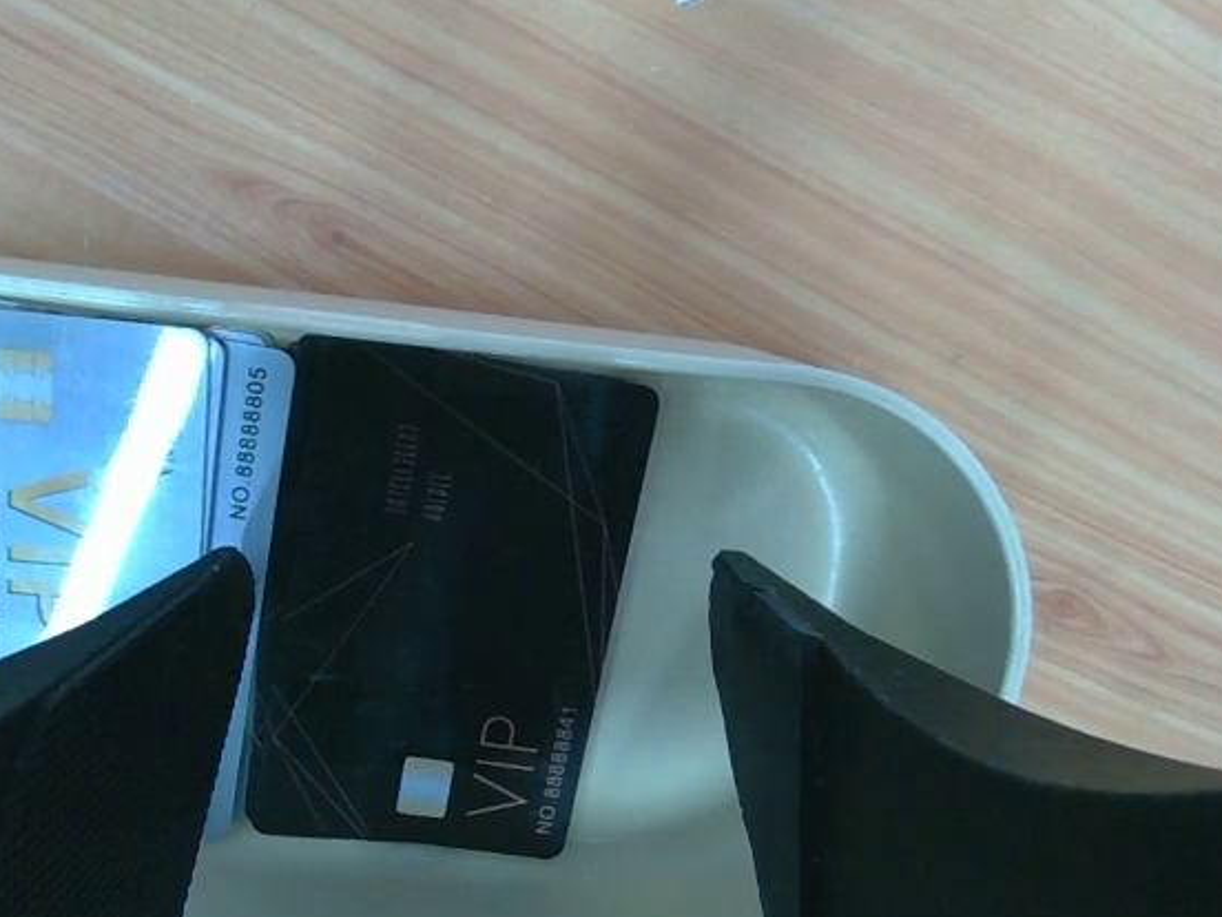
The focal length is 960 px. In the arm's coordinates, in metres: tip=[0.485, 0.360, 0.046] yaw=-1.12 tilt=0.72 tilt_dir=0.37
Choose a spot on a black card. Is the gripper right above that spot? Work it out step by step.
Black card: pixel (465, 459)
Spot straight below the gripper: (478, 560)
Error right in the image ~ -0.002 m
Error up in the image ~ 0.017 m
Image right, in the arm's axes = (cos(yaw), sin(yaw)) = (cos(-1.12), sin(-1.12)) = (0.436, -0.900)
Image up, in the arm's axes = (-sin(yaw), cos(yaw)) = (0.900, 0.436)
Move = error right * image right + error up * image up = -0.002 * (0.436, -0.900) + 0.017 * (0.900, 0.436) = (0.014, 0.009) m
New position = tip + move = (0.485, 0.360) + (0.014, 0.009) = (0.499, 0.369) m
Distance to move = sqrt(0.014**2 + 0.009**2) = 0.017 m
Lined up (within 0.02 m)? 0.017 < 0.02, so yes
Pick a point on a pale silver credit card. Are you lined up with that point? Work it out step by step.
Pale silver credit card: pixel (27, 448)
Spot straight below the gripper: (478, 560)
Error right in the image ~ -0.071 m
Error up in the image ~ 0.019 m
Image right, in the arm's axes = (cos(yaw), sin(yaw)) = (cos(-1.12), sin(-1.12)) = (0.436, -0.900)
Image up, in the arm's axes = (-sin(yaw), cos(yaw)) = (0.900, 0.436)
Move = error right * image right + error up * image up = -0.071 * (0.436, -0.900) + 0.019 * (0.900, 0.436) = (-0.014, 0.072) m
New position = tip + move = (0.485, 0.360) + (-0.014, 0.072) = (0.471, 0.432) m
Distance to move = sqrt((-0.014)**2 + 0.072**2) = 0.073 m
Lined up (within 0.02 m)? 0.073 >= 0.02, so no
